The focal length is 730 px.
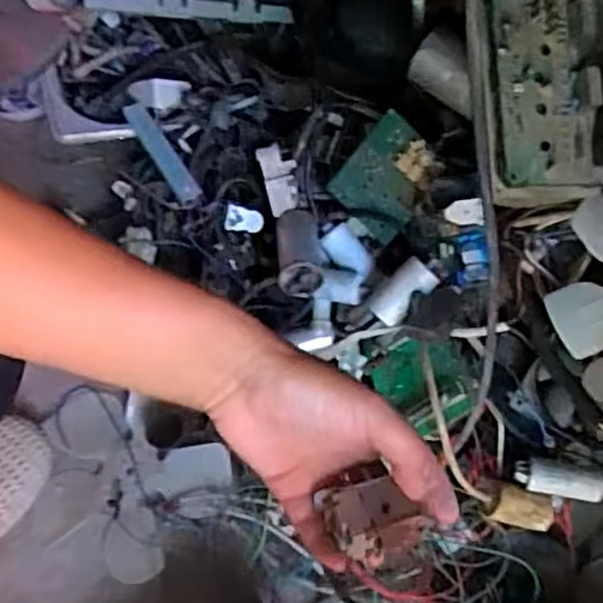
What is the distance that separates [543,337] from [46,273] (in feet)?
1.258

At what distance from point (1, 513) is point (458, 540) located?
39.9cm

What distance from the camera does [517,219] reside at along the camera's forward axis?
0.565 m

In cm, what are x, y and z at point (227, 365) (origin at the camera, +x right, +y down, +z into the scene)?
(-3.5, 3.1, 36.0)

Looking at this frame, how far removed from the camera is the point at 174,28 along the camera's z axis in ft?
2.485

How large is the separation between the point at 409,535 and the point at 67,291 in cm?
21.0

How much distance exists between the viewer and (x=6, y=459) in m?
0.680

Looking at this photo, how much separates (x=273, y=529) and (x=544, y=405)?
0.858 ft

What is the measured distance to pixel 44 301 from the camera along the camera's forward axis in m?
0.350

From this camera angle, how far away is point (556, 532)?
2.022 feet

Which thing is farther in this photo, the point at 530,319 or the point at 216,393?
the point at 530,319

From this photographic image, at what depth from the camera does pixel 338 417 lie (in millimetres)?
360

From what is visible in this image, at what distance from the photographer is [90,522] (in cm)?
68.5

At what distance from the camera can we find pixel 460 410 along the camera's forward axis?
569 millimetres

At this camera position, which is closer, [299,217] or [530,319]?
[530,319]

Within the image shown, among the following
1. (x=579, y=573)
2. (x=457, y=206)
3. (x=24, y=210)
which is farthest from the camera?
(x=579, y=573)

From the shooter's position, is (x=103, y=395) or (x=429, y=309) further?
(x=103, y=395)

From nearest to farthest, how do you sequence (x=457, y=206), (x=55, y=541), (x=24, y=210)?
(x=24, y=210) < (x=457, y=206) < (x=55, y=541)

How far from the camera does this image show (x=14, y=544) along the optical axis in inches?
27.07

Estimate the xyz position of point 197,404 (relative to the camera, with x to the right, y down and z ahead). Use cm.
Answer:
(-5.1, 5.2, 37.2)

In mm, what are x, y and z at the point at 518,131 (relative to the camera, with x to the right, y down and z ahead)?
(149, -117, 490)

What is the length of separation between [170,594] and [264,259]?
0.308 metres

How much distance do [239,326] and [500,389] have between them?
0.325 meters
